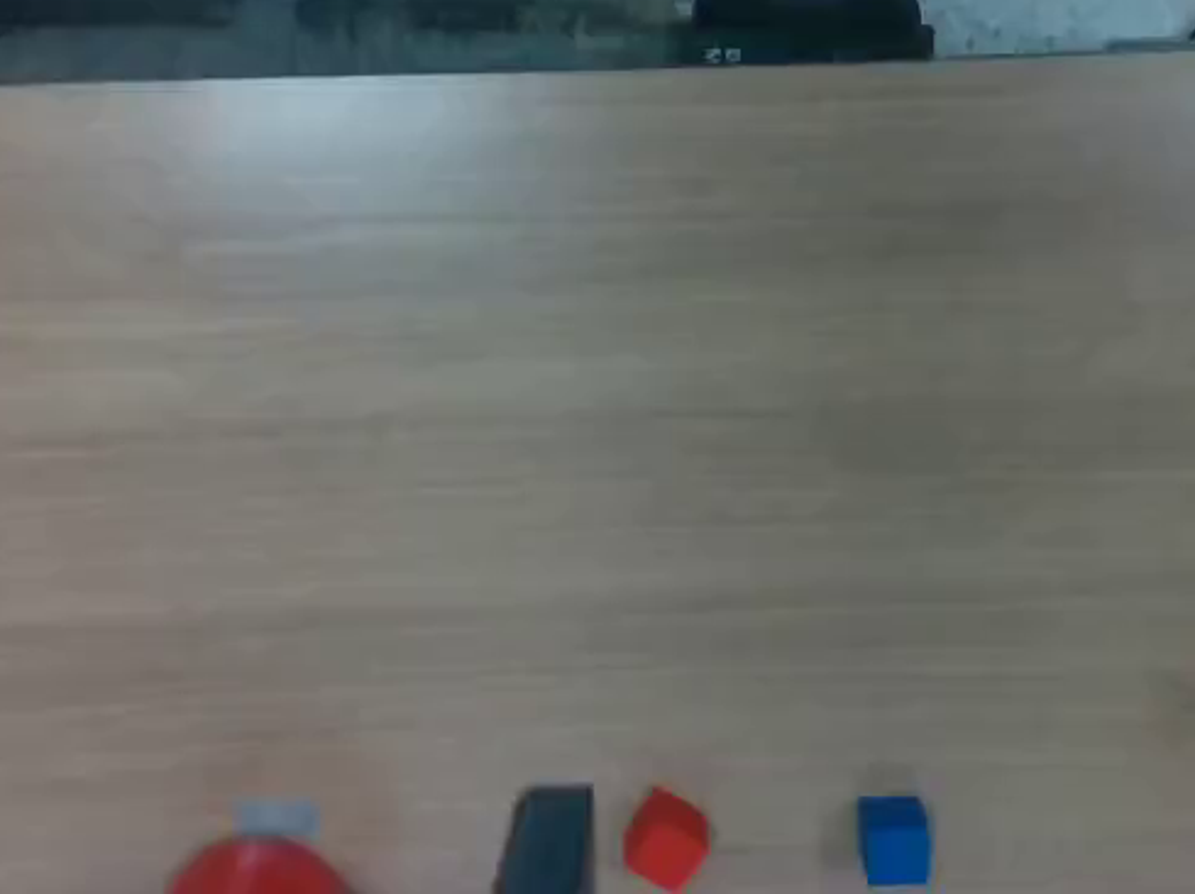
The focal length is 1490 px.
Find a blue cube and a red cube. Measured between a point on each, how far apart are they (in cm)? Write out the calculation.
Blue cube: at (893, 821), depth ≈ 61.4 cm
Red cube: at (670, 831), depth ≈ 60.2 cm
Offset across the image ≈ 9.1 cm
Depth offset = 61.4 - 60.2 = 1.2 cm
Distance = sqrt(offset across the image^2 + depth offset^2) = sqrt(9.1^2 + 1.2^2) = 9.2 cm
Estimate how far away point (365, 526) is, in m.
0.596
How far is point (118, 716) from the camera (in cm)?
60.5
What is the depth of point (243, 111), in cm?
56.2
